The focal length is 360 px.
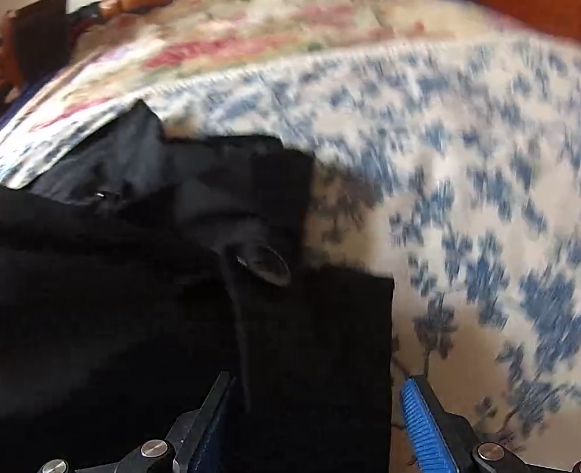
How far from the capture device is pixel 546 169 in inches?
9.77

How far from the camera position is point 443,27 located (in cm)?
53.0

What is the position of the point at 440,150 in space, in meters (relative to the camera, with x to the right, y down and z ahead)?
(0.127, -0.078, 0.284)

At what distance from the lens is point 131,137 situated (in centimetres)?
36.6

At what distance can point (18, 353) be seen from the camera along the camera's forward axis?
107 mm

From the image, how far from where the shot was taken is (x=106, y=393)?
11.6 cm

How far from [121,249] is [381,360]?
135 millimetres

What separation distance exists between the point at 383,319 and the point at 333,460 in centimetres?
7.3

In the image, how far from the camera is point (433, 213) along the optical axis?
0.234 metres

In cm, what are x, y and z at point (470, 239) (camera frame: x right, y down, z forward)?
(11.7, -0.1, 21.4)

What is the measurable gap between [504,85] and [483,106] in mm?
77

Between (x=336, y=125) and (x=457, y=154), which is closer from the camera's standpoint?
(x=457, y=154)

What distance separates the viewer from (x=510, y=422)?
0.132 metres

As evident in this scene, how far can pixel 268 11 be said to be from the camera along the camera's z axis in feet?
3.188

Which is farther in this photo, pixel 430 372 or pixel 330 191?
pixel 330 191

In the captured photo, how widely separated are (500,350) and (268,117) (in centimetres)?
32.0

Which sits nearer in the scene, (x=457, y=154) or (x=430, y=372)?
(x=430, y=372)

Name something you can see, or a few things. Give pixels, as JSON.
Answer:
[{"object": "folded sleeve", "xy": [272, 367]}]
